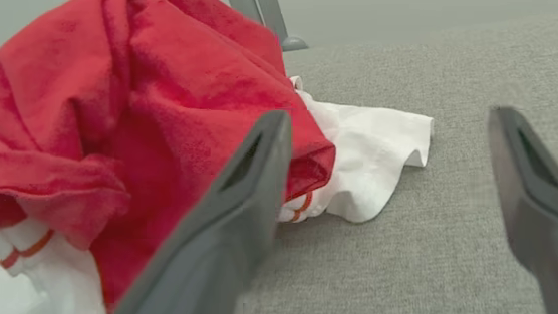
Figure out whether pixel column 452, row 140 or pixel column 52, row 161 is nearer the camera.
Pixel column 52, row 161
Tell me how much more distant pixel column 343, row 29 is than pixel column 390, row 127. In cm, please.
47.5 cm
Which is nearest the camera out of pixel column 195, row 240 and pixel column 203, row 56?
Pixel column 195, row 240
How far is pixel column 452, row 140 from pixel column 301, row 10? In cm, please.
51.8 cm
Estimate how far pixel column 52, row 161 lies from pixel column 343, row 29 in the physical scene. In cm, please.
61.8 cm
